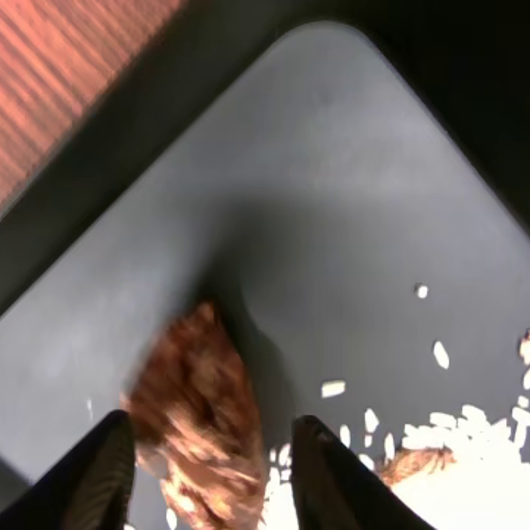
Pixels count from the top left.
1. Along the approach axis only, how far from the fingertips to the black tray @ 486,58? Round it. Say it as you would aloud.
four centimetres
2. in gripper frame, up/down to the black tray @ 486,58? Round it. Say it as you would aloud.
up by seven centimetres
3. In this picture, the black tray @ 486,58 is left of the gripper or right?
right
